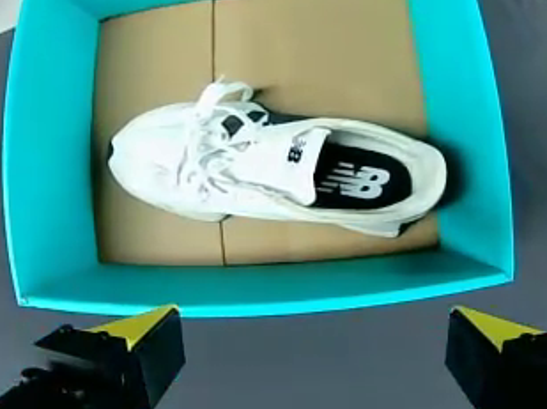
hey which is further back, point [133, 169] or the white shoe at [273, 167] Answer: point [133, 169]
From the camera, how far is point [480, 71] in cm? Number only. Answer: 21.1
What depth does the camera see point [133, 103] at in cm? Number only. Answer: 36.7
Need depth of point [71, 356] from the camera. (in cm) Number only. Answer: 6.9
